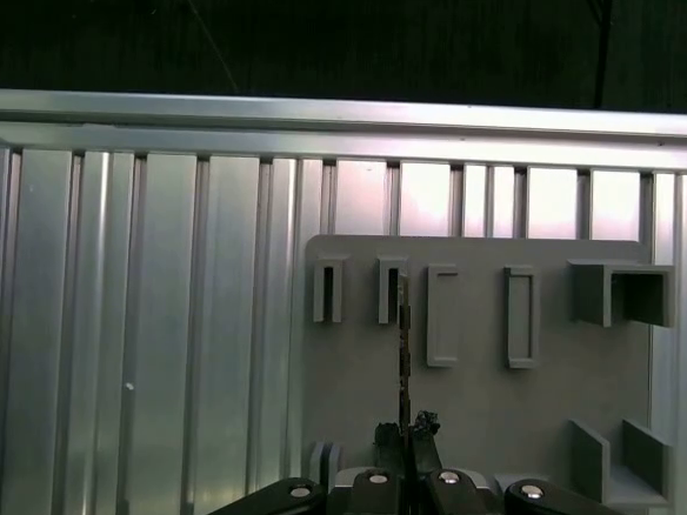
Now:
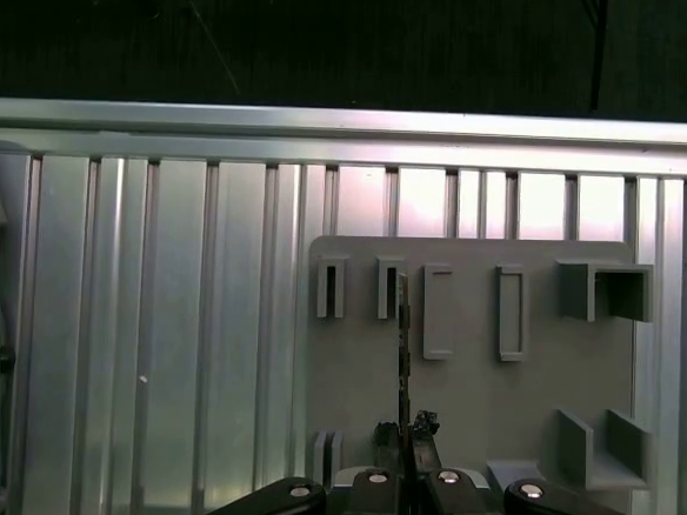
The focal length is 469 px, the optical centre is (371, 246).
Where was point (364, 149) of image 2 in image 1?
[364, 143]
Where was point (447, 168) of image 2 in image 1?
[452, 163]
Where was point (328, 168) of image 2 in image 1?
[326, 163]
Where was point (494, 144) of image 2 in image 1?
[502, 137]
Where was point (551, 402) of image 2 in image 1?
[563, 413]
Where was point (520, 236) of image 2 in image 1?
[529, 235]
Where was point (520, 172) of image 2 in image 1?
[530, 167]
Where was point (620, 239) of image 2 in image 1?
[635, 238]
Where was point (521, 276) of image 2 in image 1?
[531, 278]
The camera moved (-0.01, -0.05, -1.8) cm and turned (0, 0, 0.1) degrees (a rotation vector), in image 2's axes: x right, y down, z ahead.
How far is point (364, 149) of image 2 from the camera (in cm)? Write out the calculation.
In image 1: (364, 143)
Lens distortion: small
Corrected for the turn = (364, 143) rotated by (0, 0, -0.1) degrees = (364, 143)
Parallax in y = 143 - 149 = -6 px, too small to triangulate
Depth ~ 30.7 cm
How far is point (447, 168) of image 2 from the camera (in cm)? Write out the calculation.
In image 1: (452, 163)
Lens distortion: small
Corrected for the turn = (452, 163) rotated by (0, 0, -0.1) degrees = (452, 163)
Parallax in x = 452 - 447 = 5 px, too small to triangulate
Depth ~ 30.7 cm
